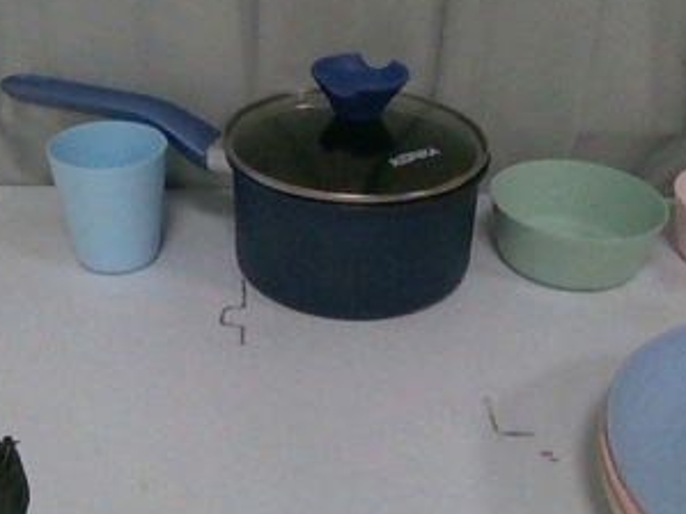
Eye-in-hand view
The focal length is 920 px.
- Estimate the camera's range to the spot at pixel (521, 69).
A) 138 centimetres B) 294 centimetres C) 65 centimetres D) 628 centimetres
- C
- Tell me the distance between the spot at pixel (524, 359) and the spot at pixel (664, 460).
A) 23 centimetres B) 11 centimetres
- B
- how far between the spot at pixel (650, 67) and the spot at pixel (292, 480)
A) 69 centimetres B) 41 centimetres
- B
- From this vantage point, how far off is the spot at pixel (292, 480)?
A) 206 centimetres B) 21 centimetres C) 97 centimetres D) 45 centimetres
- D
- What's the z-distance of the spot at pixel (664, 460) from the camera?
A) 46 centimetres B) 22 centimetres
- A
